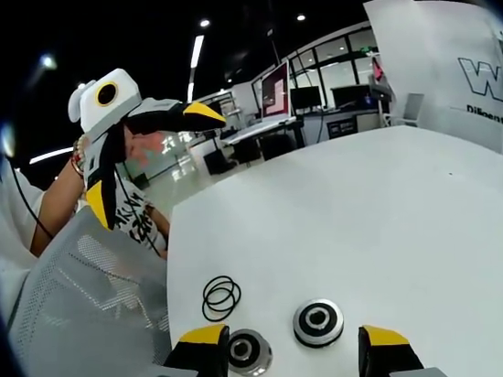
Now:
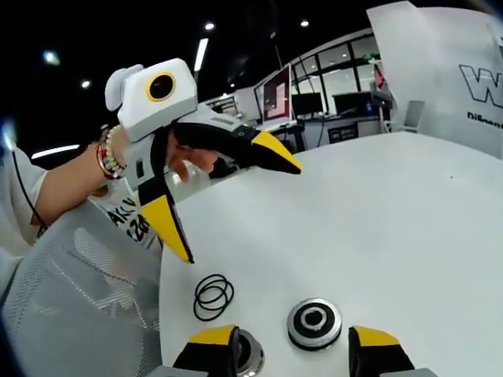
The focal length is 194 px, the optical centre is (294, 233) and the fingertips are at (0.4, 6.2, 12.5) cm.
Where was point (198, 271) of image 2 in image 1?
[205, 272]
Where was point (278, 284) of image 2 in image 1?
[283, 284]
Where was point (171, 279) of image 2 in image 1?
[178, 280]
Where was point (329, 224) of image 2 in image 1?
[329, 223]
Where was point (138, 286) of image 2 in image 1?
[143, 285]
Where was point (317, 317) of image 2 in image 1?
[321, 316]
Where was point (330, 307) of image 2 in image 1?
[333, 307]
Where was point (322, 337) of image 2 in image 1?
[325, 335]
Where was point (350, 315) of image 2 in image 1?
[352, 313]
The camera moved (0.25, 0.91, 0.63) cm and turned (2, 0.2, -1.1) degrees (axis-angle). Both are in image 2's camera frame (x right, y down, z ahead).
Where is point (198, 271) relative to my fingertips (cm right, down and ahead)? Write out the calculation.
In image 1: (205, 272)
Lens distortion: too large to triangulate
Depth by eye ≈ 23.3 cm
Right of the camera ≈ -12.8 cm
Down from the camera ≈ 5.1 cm
From the fingertips = (right, down, depth) − fingertips = (-12.8, 5.1, 23.3) − (0.4, 6.2, 12.5) = (-13.2, -1.1, 10.8) cm
Between the fingers? no
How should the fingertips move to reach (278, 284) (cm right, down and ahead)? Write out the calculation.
In image 1: (283, 284)
Lens distortion: small
With the camera's turn undone = (283, 284) rotated by (-2, -0.2, 1.1) degrees = (281, 291)
Parallax in y = 291 − 284 = 7 px, too small to triangulate
Depth by eye ≈ 19.5 cm
Right of the camera ≈ -1.7 cm
Down from the camera ≈ 5.3 cm
From the fingertips = (right, down, depth) − fingertips = (-1.7, 5.3, 19.5) − (0.4, 6.2, 12.5) = (-2.1, -0.9, 7.0) cm
Between the fingers? no
